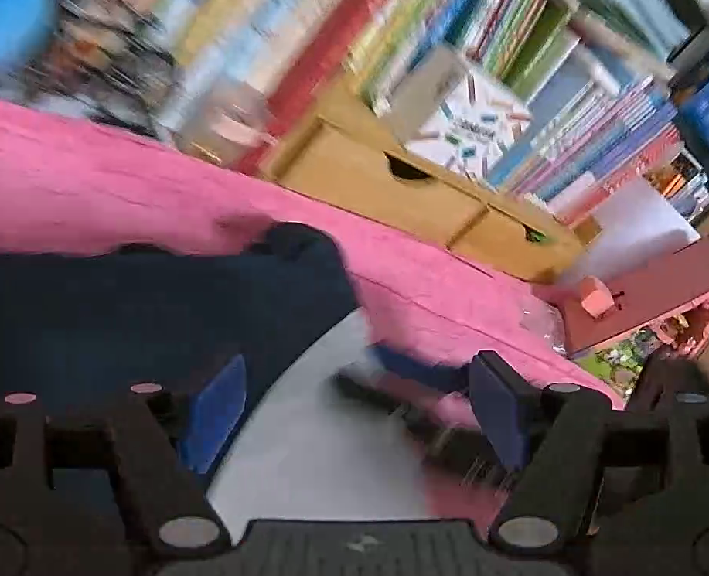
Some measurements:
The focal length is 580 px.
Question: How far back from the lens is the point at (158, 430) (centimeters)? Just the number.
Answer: 8.9

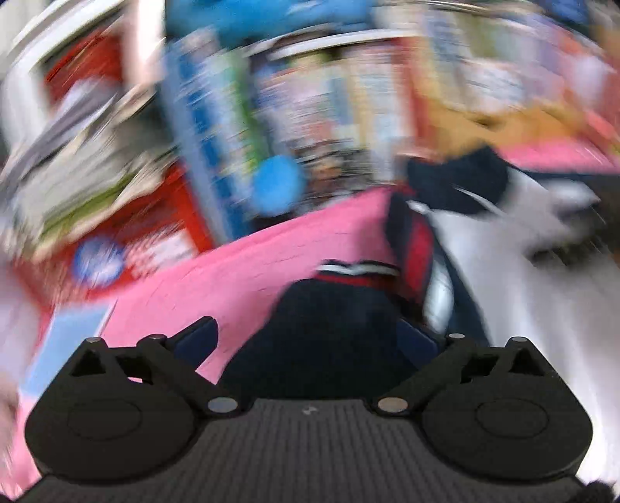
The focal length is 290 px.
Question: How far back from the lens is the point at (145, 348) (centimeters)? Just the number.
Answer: 8.1

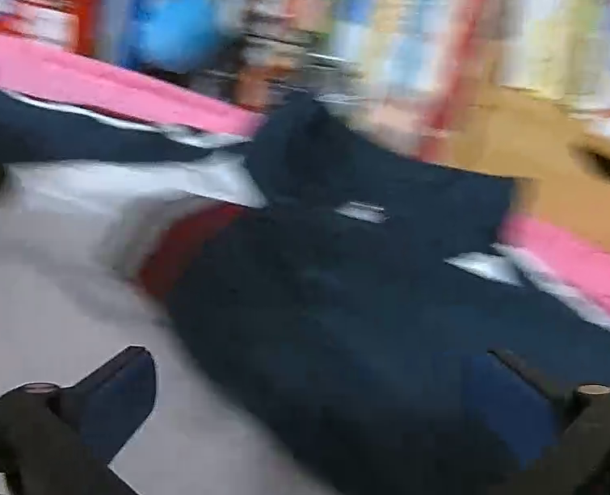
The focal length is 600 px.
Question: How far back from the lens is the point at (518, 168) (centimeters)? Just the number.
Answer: 44.1

